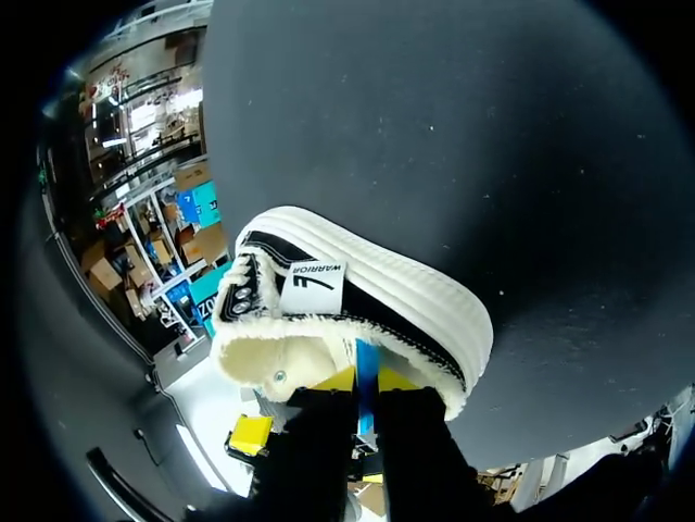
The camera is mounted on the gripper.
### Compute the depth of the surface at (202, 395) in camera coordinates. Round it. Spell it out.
two hundred sixty centimetres

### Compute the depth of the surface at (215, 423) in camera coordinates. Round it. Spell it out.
two hundred forty-one centimetres

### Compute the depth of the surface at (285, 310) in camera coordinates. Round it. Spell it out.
eleven centimetres

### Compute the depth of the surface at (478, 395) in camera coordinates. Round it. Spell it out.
fourteen centimetres

